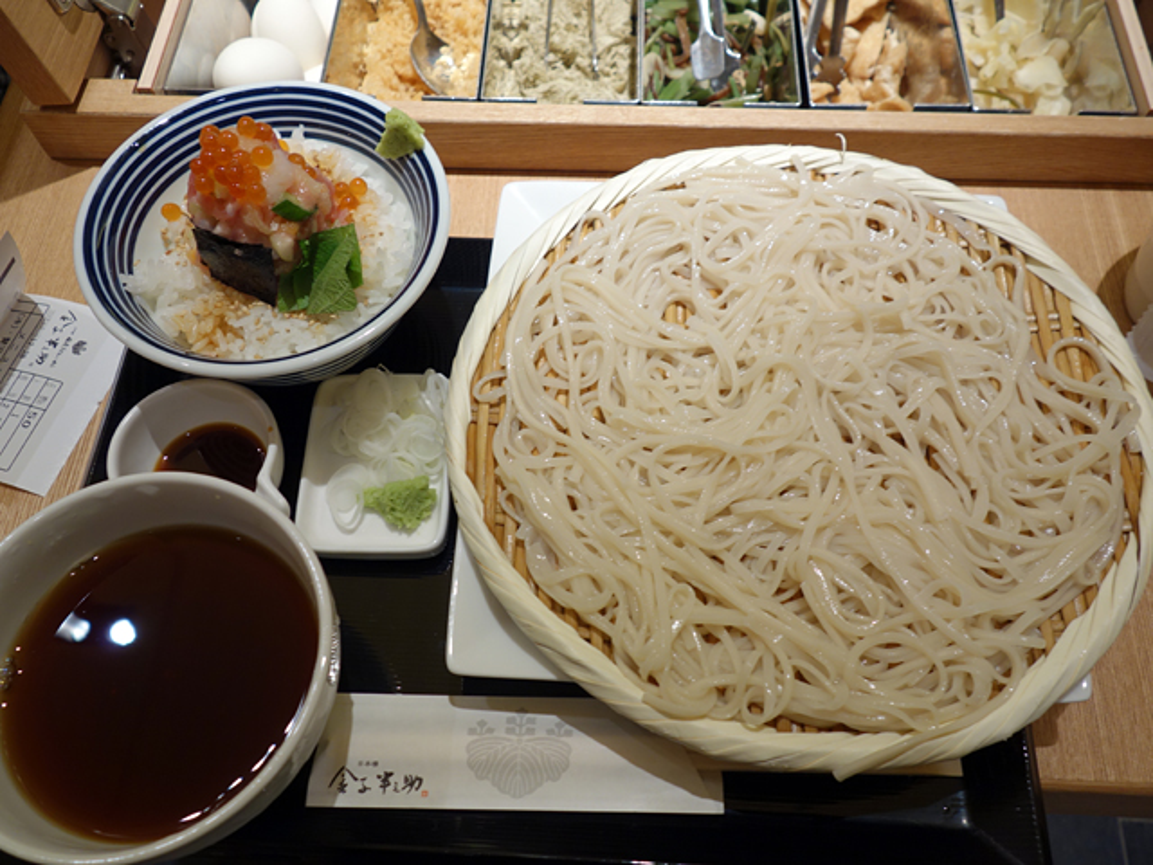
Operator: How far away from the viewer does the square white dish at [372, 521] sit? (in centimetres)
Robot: 38.2 cm.
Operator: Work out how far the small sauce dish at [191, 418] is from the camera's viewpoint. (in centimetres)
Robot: 39.5 cm.
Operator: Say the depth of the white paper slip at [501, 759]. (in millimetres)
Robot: 346 mm.
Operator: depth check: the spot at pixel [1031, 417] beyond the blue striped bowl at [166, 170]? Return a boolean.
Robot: False
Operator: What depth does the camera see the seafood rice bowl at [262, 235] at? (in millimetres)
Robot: 376 mm.
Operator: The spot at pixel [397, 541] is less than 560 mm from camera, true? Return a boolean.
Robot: True
